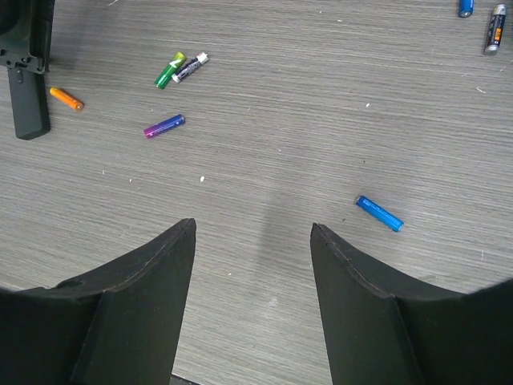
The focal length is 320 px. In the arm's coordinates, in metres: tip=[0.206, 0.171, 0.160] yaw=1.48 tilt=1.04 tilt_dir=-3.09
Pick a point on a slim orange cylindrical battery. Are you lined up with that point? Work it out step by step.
Slim orange cylindrical battery: pixel (56, 92)
Where the gripper would land, going straight down: (291, 234)
Offset right in the picture ≈ -0.260 m
Offset up in the picture ≈ 0.156 m
Picture right, in the arm's axes = (cos(yaw), sin(yaw)) = (cos(1.48), sin(1.48)) = (0.091, 0.996)
Picture up, in the arm's axes = (-sin(yaw), cos(yaw)) = (-0.996, 0.091)
Move = offset right × picture right + offset up × picture up = -0.260 × (0.091, 0.996) + 0.156 × (-0.996, 0.091) = (-0.179, -0.245) m
New position = tip + move = (0.206, 0.171) + (-0.179, -0.245) = (0.027, -0.074) m
Distance to move = √((-0.179)² + (-0.245)²) = 0.303 m
Lined up (within 0.02 m)? 0.303 ≥ 0.02, so no
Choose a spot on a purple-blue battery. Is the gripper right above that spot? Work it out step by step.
Purple-blue battery: pixel (177, 120)
Where the gripper would land, going straight down: (291, 234)
Offset right in the picture ≈ -0.112 m
Offset up in the picture ≈ 0.112 m
Picture right, in the arm's axes = (cos(yaw), sin(yaw)) = (cos(1.48), sin(1.48)) = (0.091, 0.996)
Picture up, in the arm's axes = (-sin(yaw), cos(yaw)) = (-0.996, 0.091)
Move = offset right × picture right + offset up × picture up = -0.112 × (0.091, 0.996) + 0.112 × (-0.996, 0.091) = (-0.122, -0.101) m
New position = tip + move = (0.206, 0.171) + (-0.122, -0.101) = (0.084, 0.070) m
Distance to move = √((-0.122)² + (-0.101)²) = 0.158 m
Lined up (within 0.02 m)? 0.158 ≥ 0.02, so no
